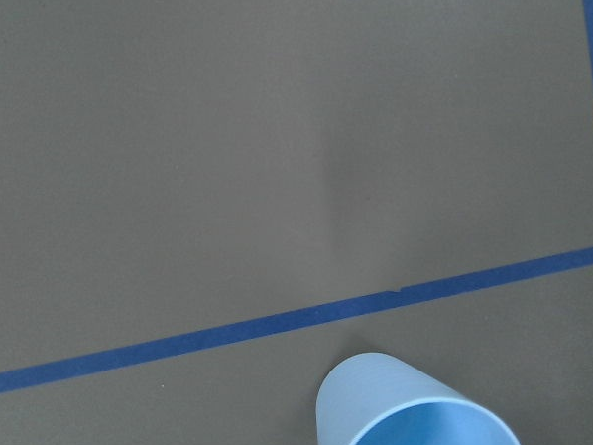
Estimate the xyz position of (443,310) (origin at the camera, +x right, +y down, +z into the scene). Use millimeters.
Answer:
(81, 48, 252)

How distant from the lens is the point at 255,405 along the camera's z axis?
242 mm

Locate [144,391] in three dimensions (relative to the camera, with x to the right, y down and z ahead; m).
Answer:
(-0.078, 0.087, 0.235)

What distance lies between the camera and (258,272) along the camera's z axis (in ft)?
0.782

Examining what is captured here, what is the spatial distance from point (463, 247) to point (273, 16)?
157 millimetres

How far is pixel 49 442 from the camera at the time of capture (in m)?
0.231

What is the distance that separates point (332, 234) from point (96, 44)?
148 millimetres

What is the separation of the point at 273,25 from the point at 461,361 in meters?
0.205

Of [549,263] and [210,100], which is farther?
[549,263]

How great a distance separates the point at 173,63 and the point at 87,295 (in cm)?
12.2

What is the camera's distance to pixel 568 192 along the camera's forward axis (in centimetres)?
25.7

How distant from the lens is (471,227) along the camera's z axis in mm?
251

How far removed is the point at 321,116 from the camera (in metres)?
0.237

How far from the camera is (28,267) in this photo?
224 mm

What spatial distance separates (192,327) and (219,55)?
0.137 metres

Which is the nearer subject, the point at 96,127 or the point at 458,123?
the point at 96,127

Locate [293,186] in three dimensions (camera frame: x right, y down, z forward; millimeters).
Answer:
(-2, -19, 238)

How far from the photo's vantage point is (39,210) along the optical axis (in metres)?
0.223

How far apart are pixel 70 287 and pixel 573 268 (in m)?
0.271

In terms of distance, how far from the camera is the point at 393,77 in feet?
0.790

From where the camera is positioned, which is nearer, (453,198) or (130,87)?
(130,87)
